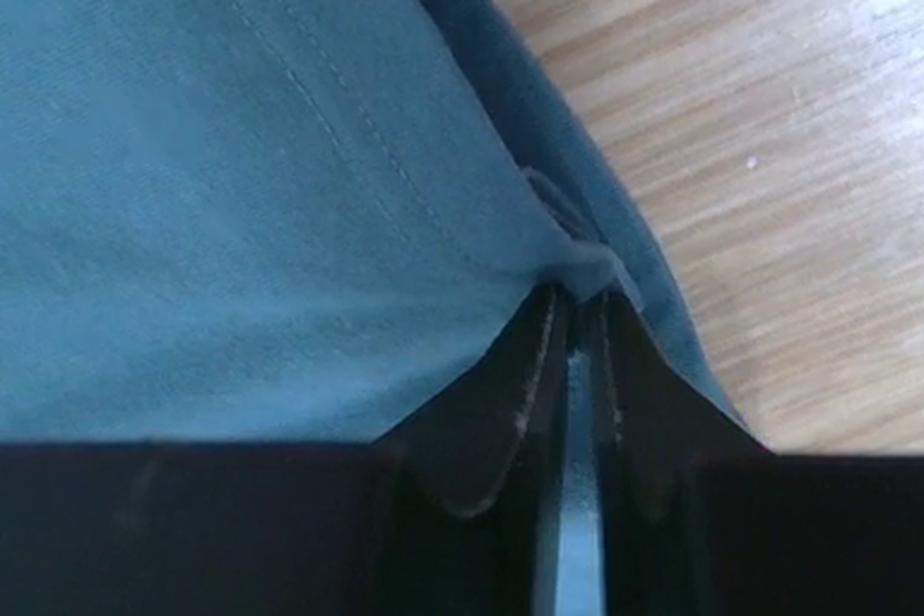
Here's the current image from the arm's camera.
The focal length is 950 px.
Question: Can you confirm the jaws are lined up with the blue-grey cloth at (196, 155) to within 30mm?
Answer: Nope.

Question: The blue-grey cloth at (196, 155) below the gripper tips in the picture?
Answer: Nope.

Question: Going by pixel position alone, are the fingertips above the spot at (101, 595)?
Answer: Yep.

